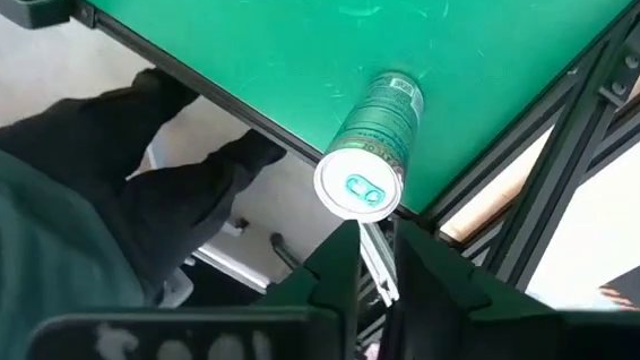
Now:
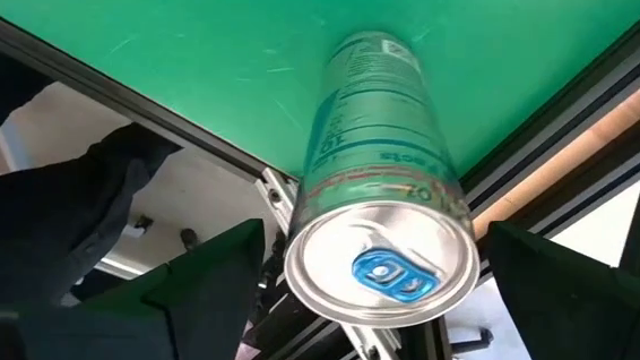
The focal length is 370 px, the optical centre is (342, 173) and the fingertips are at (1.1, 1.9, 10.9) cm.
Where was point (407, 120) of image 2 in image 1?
[384, 120]
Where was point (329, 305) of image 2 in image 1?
[337, 204]
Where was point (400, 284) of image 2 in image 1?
[368, 192]
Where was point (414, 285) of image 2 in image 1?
[374, 198]
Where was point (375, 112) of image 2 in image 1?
[370, 116]
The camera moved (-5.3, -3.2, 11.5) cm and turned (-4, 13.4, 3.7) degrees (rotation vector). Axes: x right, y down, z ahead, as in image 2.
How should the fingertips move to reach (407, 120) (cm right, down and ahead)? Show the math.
Match in image 1: (384, 120)
Lens distortion: small
With the camera's turn undone = (384, 120) rotated by (4, -13.4, -3.7) degrees = (293, 93)
Shift in x = 293 - 407 = -114 px
Pixels from centre = 293 - 342 = -49 px
Depth = (focal length * move right - pixels from centre * move ahead) / shift = (370 * (-5.3) - (-49) * 11.5) / (-114) = (-1961 - (-563.5)) / (-114) = -1397.5 / (-114) = 12.3 cm
Right of the camera = (x - centre x) * depth / focal length = (407 - 342) * 12.3 / 370 = 2.2 cm
Down from the camera = (y - centre y) * depth / focal length = (120 - 173) * 12.3 / 370 = -1.8 cm
Offset = (right, down, depth) - fingertips = (2.2, -1.8, 12.3) - (1.1, 1.9, 10.9) = (1.1, -3.7, 1.4) cm
Between the fingers? no
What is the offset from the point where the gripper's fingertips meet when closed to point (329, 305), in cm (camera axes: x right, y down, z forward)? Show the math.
Match in image 1: (337, 204)
Lens distortion: small
With the camera's turn undone = (337, 204) rotated by (4, -13.4, -3.7) degrees = (250, 182)
Shift in y = 182 - 305 = -123 px
Pixels from centre = 182 - 173 = 9 px
Depth = (focal length * move down - pixels from centre * move ahead) / shift = (370 * (-3.2) - 9 * 11.5) / (-123) = (-1184 - 103.5) / (-123) = -1287.5 / (-123) = 10.5 cm
Right of the camera = (x - centre x) * depth / focal length = (329 - 342) * 10.5 / 370 = -0.4 cm
Down from the camera = (y - centre y) * depth / focal length = (305 - 173) * 10.5 / 370 = 3.7 cm
Offset = (right, down, depth) - fingertips = (-0.4, 3.7, 10.5) - (1.1, 1.9, 10.9) = (-1.5, 1.8, -0.4) cm
Between the fingers? maybe
